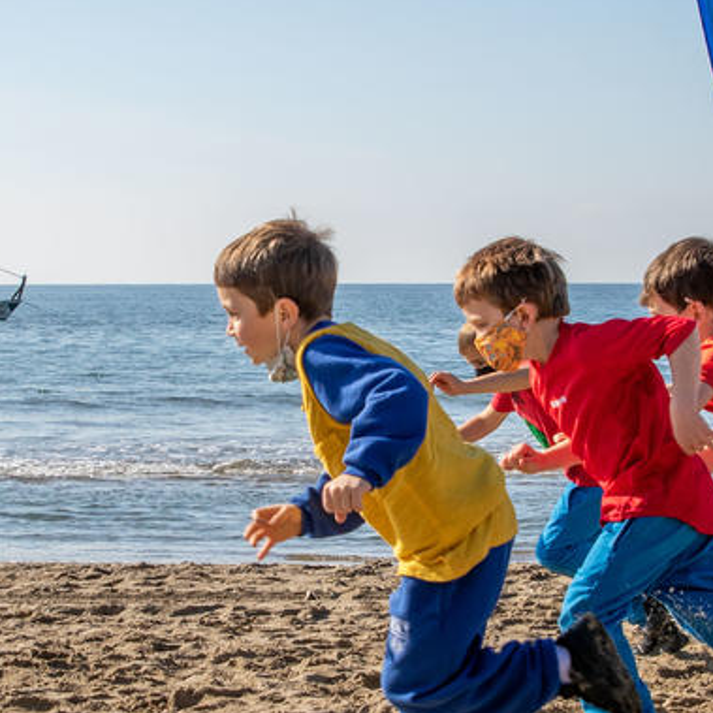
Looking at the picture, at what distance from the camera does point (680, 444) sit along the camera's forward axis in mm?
4172

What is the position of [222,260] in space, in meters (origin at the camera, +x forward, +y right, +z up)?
(3.76, -0.34, 0.25)

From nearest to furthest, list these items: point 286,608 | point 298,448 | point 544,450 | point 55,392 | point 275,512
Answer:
point 275,512
point 544,450
point 286,608
point 298,448
point 55,392

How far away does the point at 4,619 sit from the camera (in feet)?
23.9

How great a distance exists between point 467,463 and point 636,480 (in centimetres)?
75

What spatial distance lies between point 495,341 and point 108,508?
937cm

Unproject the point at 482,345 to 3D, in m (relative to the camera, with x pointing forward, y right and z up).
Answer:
(4.28, 0.37, 0.03)

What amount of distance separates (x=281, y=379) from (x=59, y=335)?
6501cm

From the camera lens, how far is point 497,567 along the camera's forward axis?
12.3 ft

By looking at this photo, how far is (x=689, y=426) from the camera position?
4.04m

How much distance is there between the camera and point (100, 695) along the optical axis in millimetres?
5540

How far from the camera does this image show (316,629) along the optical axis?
7.00m

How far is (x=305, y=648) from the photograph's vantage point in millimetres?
6481

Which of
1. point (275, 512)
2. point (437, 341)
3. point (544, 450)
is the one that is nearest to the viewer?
point (275, 512)

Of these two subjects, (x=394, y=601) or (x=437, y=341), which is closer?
(x=394, y=601)

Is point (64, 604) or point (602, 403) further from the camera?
point (64, 604)

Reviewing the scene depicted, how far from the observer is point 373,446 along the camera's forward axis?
3.26m

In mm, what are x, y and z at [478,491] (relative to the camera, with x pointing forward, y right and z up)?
(3688, 310, -345)

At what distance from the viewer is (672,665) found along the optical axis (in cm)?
601

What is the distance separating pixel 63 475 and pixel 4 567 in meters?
6.89

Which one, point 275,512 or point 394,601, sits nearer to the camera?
point 275,512

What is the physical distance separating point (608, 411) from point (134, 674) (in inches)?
103

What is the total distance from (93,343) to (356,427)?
57.7m
